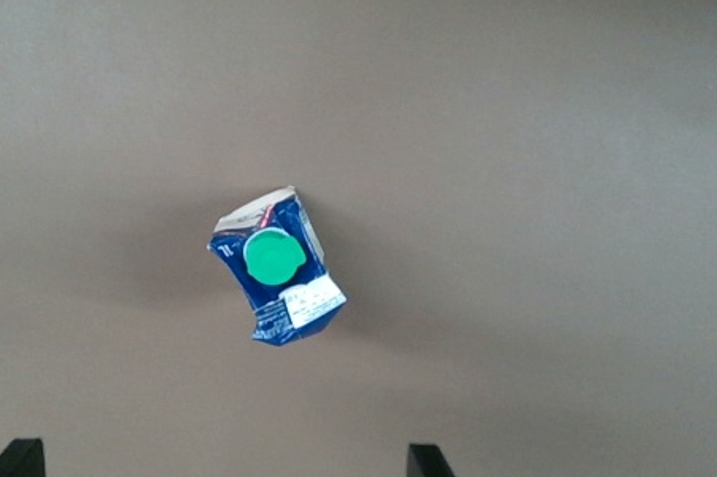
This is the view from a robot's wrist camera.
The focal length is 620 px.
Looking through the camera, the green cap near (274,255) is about 372 millimeters away.
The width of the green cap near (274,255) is 35 millimeters.
